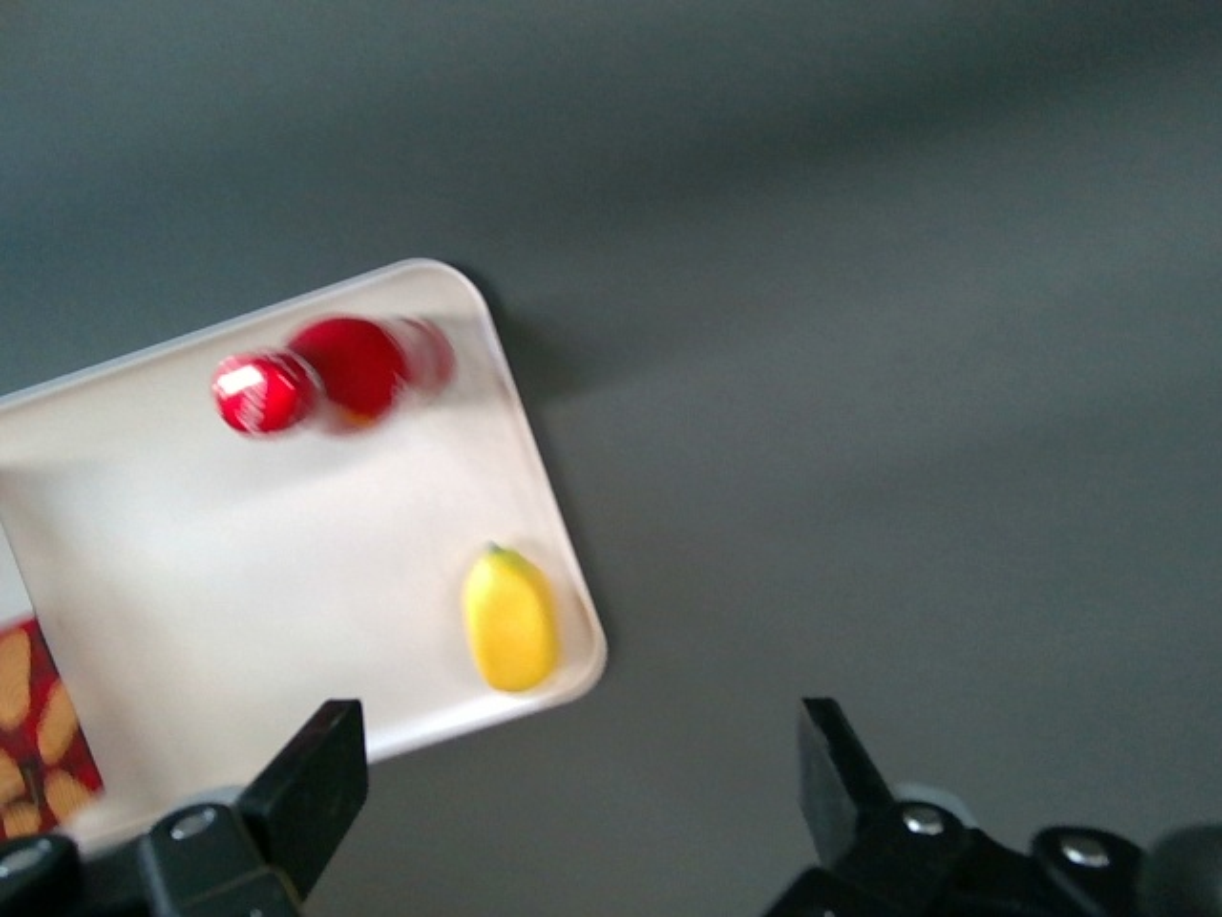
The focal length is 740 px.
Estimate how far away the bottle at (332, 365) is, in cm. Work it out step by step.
True span ≈ 4.6 cm
Endpoints: (330, 318), (335, 430)
Span in pixels = √((335 − 330)² + (430 − 318)²) = 112 px
Depth = focal length × true span ÷ span in pixels = 740 × 4.6 ÷ 112 = 30.4 cm
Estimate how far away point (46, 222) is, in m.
0.392
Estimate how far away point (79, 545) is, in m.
0.420
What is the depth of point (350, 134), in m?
0.390
